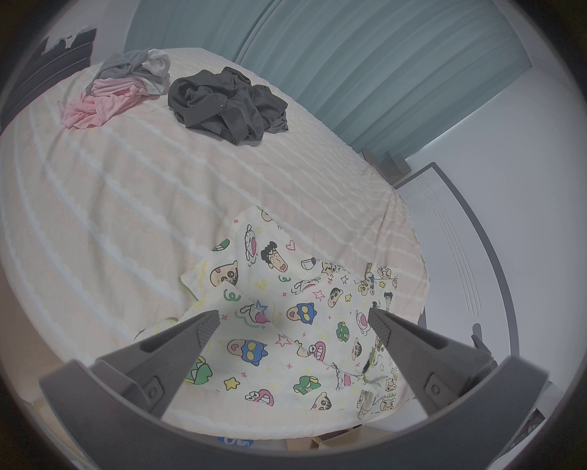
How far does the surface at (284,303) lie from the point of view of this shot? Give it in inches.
10.0 in

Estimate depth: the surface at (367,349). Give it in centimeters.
31.2 cm

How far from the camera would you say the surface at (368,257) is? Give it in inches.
19.1 in

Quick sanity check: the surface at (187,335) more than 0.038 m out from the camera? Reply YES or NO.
YES

